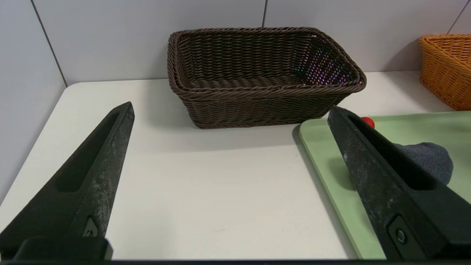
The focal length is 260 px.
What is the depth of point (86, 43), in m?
0.49
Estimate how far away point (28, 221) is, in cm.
6.4
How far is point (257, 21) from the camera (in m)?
0.50
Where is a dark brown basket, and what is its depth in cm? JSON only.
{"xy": [263, 76], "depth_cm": 54.8}
